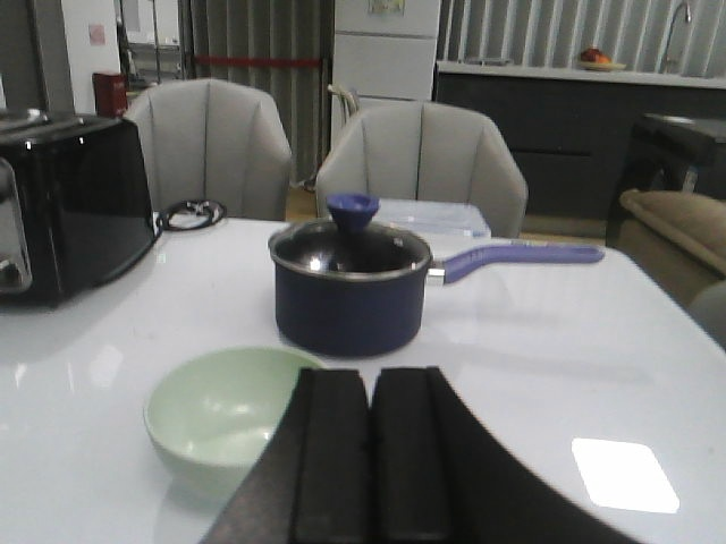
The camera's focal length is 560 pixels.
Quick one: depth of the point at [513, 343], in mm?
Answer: Around 607 mm.
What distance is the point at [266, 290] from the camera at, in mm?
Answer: 700 mm, roughly.
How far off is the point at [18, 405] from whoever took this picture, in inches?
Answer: It's 18.2 in away.
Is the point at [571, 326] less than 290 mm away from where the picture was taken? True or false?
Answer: false
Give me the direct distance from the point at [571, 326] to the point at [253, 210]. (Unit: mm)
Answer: Close to 841 mm.
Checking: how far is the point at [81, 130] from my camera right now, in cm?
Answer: 65.7 cm.
